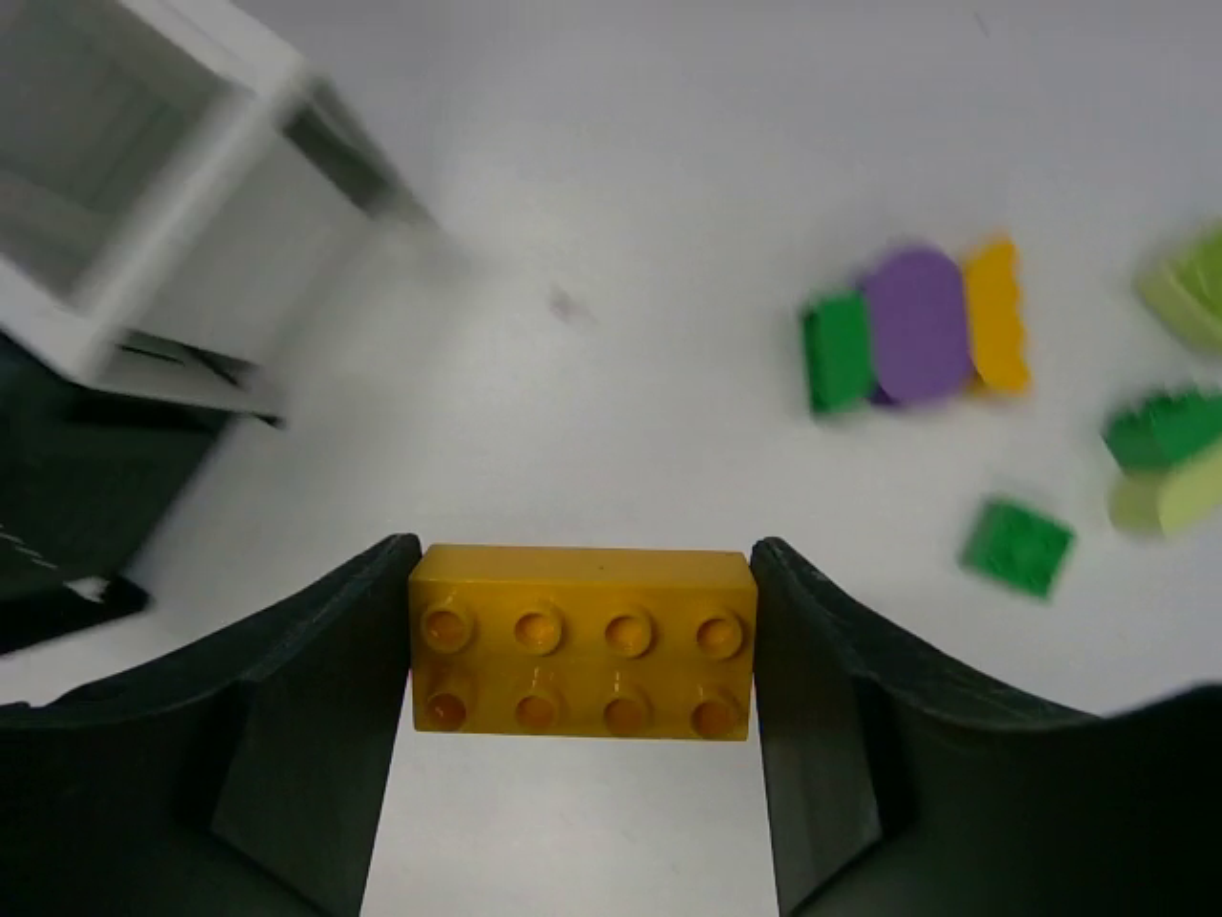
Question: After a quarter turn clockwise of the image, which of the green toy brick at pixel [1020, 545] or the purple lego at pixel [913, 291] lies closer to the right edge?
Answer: The purple lego.

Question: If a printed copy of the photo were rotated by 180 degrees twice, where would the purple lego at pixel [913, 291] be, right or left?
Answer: Right.

